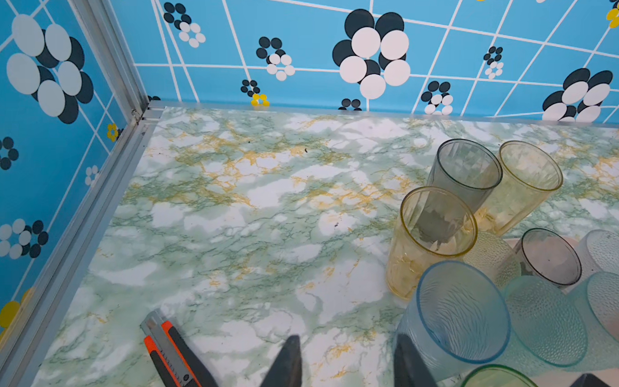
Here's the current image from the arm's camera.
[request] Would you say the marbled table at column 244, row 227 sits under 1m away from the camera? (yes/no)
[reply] Yes.
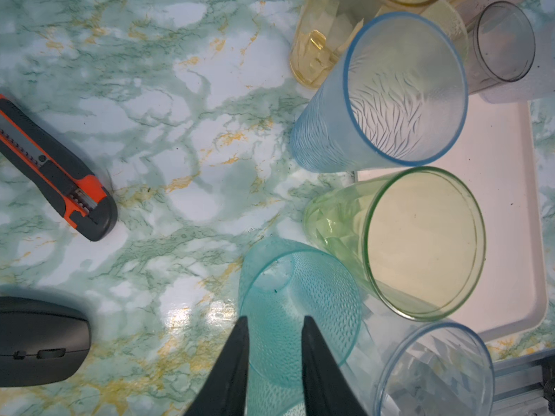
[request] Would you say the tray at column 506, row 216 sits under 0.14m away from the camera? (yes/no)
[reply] No.
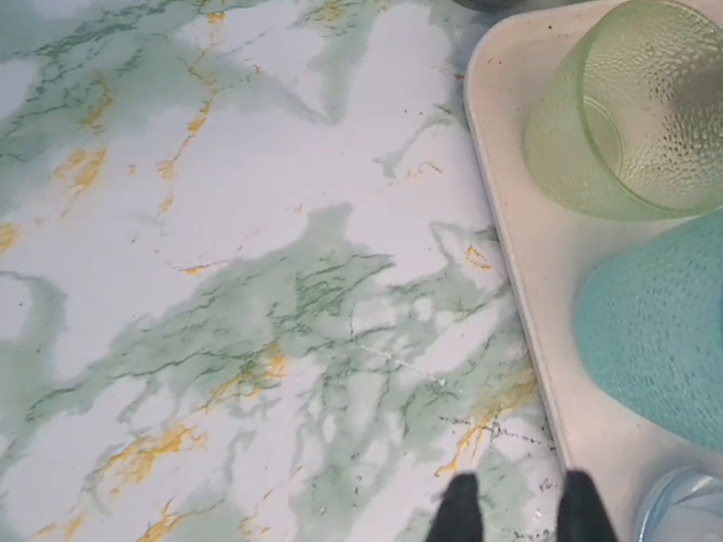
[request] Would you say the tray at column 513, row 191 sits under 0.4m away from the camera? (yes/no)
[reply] Yes.
